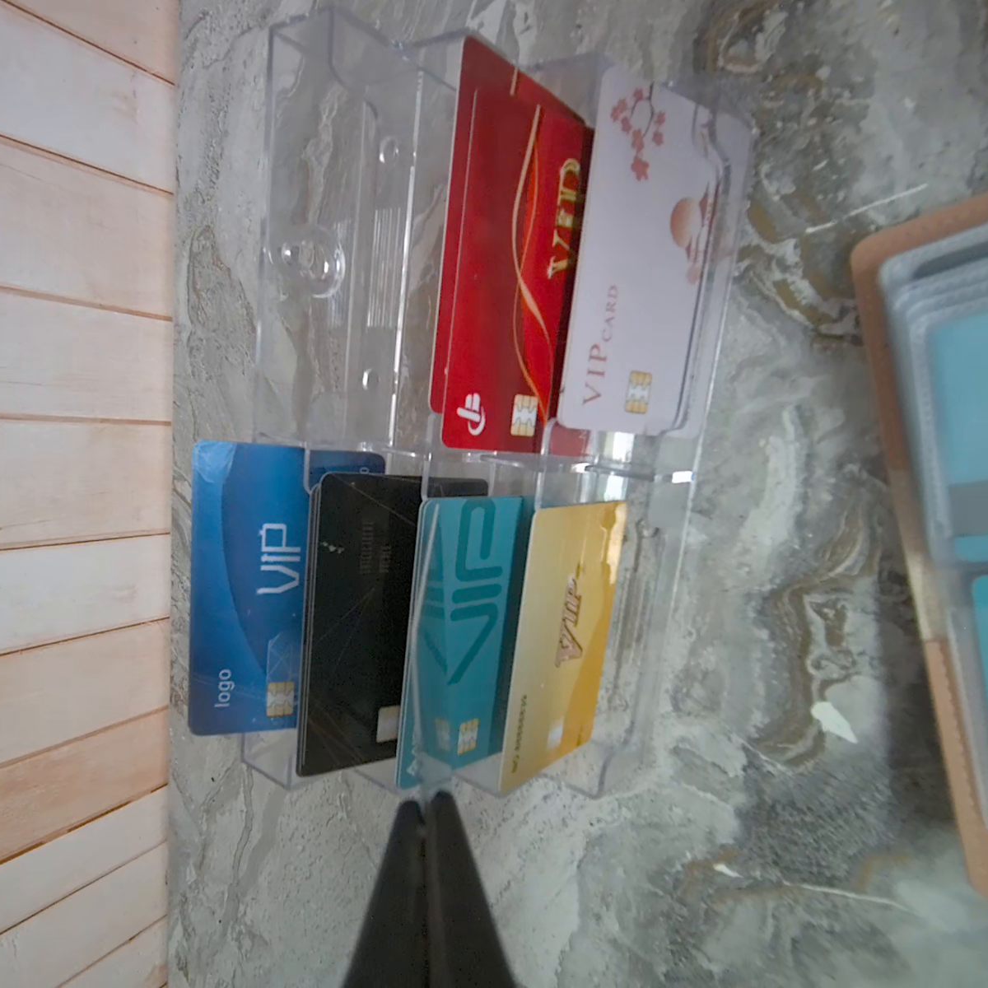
gripper tip distance to the blue-grey card near [252, 482]	10 cm
closest to claw, the teal card near [471, 529] or the red credit card near [526, 156]	the teal card
